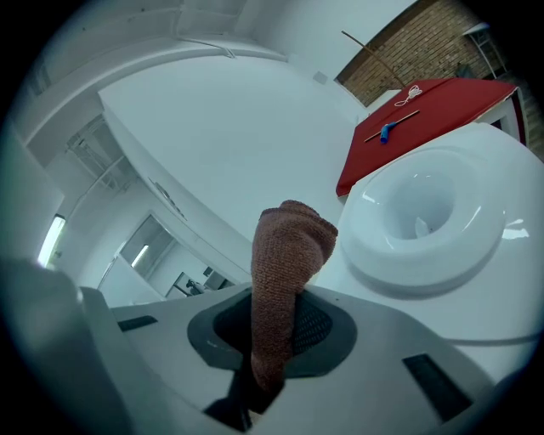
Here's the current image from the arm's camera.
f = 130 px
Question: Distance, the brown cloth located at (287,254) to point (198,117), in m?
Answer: Roughly 0.546 meters

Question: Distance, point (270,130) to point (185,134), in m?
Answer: Roughly 0.322 meters

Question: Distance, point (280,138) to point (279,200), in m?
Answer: Roughly 0.284 meters

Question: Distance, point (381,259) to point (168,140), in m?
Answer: Roughly 0.533 meters

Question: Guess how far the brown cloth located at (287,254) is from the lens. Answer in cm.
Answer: Roughly 7.3 centimeters

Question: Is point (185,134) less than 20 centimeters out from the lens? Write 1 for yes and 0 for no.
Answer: 0

